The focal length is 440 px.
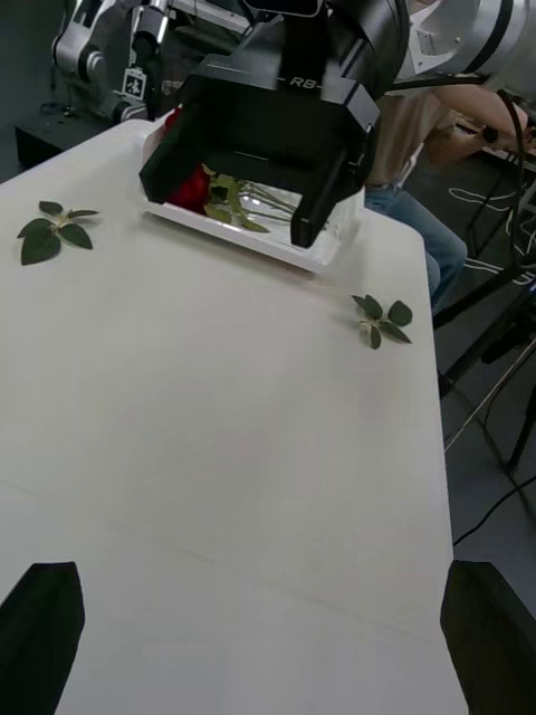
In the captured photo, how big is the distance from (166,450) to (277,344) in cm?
22.8

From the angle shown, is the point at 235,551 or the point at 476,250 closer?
the point at 235,551

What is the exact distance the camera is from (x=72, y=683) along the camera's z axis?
0.966 feet

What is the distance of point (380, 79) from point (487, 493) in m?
1.537

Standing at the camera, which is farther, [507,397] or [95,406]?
[507,397]

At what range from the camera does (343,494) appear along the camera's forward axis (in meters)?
0.464

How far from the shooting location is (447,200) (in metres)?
3.659

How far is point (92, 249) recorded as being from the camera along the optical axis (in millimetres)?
626

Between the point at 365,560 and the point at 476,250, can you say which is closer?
the point at 365,560

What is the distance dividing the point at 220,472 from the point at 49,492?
6.10 inches

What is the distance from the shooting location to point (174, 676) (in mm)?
314

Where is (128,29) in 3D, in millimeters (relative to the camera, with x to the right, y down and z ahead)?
(-588, -1415, 1864)

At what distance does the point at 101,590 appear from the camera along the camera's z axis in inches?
13.29

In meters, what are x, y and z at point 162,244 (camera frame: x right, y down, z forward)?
(-0.162, -0.179, 0.686)

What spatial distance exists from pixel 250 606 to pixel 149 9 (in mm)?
2131

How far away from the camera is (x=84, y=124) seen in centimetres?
224.2

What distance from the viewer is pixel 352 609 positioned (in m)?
0.383

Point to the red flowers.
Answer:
(191, 189)
